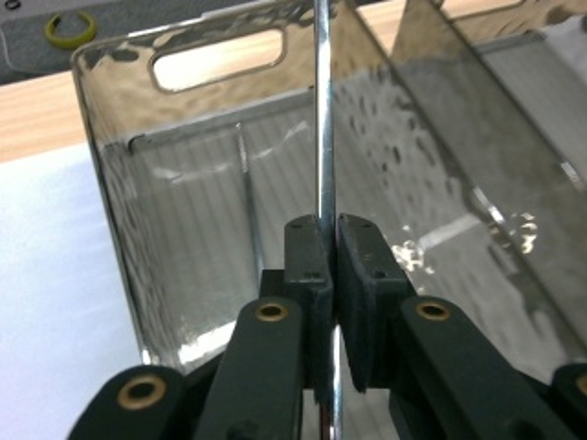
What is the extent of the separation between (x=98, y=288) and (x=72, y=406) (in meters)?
0.060

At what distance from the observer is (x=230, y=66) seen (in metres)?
0.263

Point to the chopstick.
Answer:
(327,129)

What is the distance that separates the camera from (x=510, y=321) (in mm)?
180

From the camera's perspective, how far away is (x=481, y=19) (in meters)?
0.307

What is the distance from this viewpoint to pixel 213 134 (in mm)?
274

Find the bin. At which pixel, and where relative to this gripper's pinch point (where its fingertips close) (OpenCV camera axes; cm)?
[103,156], offset (-9.8, -3.7, 7.0)

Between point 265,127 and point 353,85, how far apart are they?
0.067m

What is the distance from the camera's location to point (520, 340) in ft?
0.583

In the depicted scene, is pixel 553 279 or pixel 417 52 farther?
pixel 417 52

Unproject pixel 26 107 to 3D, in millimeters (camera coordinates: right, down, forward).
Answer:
(-202, -85, 299)

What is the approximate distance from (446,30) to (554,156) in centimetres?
9.8

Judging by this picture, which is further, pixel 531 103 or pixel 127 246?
pixel 531 103

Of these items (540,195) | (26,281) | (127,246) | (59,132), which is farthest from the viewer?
(59,132)

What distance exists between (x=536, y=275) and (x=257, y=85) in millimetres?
208

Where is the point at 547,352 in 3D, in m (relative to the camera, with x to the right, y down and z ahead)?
(0.106, 0.055, 0.164)

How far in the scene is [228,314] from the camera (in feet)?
0.719

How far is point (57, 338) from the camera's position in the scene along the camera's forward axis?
0.687 ft

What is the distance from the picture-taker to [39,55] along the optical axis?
4.239 feet
